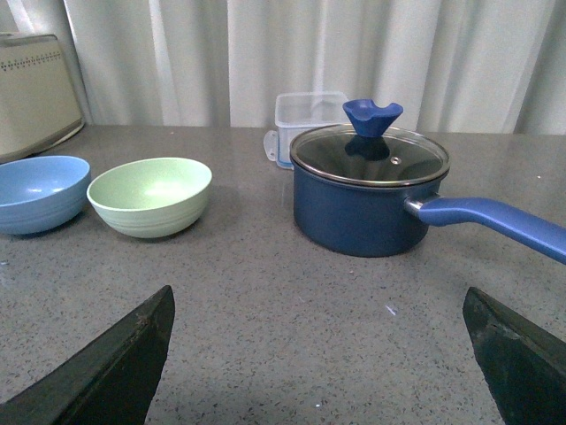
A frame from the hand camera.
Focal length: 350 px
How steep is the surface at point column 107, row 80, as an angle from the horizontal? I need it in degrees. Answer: 86
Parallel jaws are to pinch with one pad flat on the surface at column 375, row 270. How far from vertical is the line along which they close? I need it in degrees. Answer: 0
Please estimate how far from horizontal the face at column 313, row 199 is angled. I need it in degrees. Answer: 84
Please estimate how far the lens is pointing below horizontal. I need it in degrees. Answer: 30
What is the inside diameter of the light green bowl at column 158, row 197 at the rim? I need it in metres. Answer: 0.122
